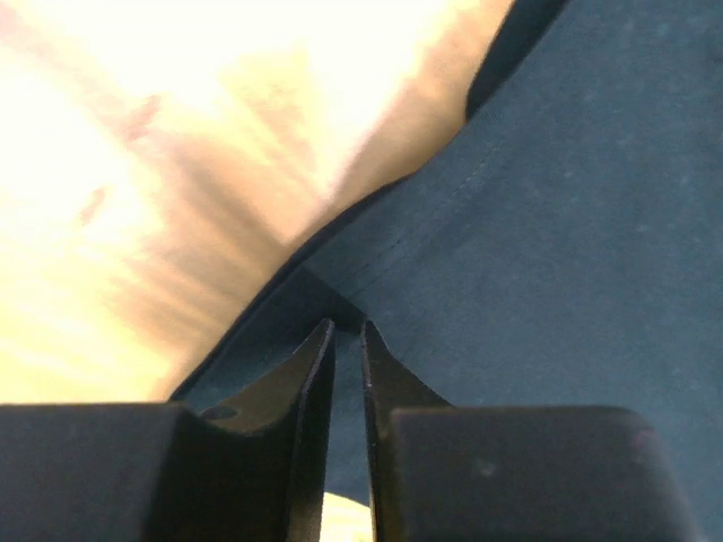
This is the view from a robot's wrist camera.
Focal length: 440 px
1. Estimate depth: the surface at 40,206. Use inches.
The surface at 40,206 sits about 4.6 in away.
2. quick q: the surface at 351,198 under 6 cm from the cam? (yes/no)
no
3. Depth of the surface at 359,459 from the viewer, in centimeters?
The depth is 17.9 cm.
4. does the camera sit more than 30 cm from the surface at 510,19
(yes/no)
no
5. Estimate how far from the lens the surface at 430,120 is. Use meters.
Approximately 0.133 m.
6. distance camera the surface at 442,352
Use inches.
The camera is 6.7 in from the surface at 442,352.
